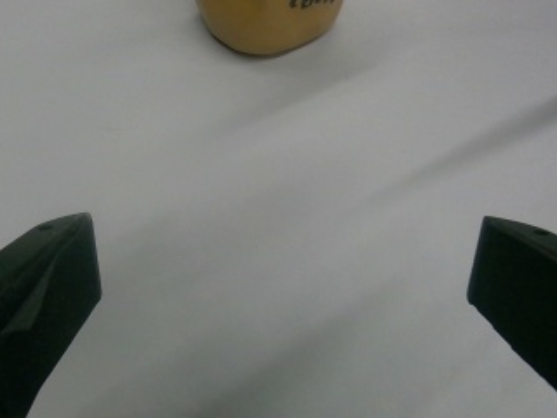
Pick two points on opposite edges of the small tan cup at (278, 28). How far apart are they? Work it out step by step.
Actual span ≈ 6.7 cm
Opposite edges: (208, 28), (329, 28)
Span in pixels = 329 - 208 = 121 px
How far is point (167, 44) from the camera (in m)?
0.20
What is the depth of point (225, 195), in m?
0.16
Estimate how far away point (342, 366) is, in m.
0.13
